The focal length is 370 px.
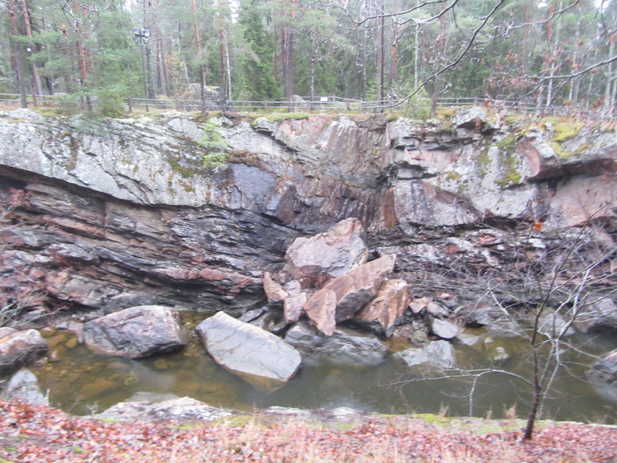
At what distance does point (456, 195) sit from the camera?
16.1 m

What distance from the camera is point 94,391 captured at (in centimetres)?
1010

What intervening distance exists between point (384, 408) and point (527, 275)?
5.65 m

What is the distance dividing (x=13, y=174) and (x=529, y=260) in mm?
20077

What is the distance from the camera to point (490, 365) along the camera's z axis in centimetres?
1139

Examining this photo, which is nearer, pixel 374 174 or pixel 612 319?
pixel 612 319

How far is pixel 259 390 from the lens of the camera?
1034cm

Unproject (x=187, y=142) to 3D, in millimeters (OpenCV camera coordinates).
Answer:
(-5291, -3891, 16397)

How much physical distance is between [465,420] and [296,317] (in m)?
6.61

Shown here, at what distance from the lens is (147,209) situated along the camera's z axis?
15321mm

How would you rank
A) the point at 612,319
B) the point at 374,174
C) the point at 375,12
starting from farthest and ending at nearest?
1. the point at 374,174
2. the point at 612,319
3. the point at 375,12

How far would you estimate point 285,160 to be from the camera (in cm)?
1713

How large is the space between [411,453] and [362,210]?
12777mm

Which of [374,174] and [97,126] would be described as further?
[374,174]

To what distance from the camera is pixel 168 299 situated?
15.7m

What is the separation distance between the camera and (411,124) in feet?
55.7

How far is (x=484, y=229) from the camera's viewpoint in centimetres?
1557

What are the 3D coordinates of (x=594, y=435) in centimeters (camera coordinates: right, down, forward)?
(488, 347, 637)

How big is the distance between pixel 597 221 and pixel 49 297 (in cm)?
1965

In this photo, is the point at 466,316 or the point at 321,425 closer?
the point at 321,425

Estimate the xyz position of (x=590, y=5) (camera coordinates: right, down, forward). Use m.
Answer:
(3.69, -2.96, 4.89)

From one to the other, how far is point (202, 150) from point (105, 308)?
7557 millimetres

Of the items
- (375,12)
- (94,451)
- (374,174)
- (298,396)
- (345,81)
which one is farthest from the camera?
(345,81)
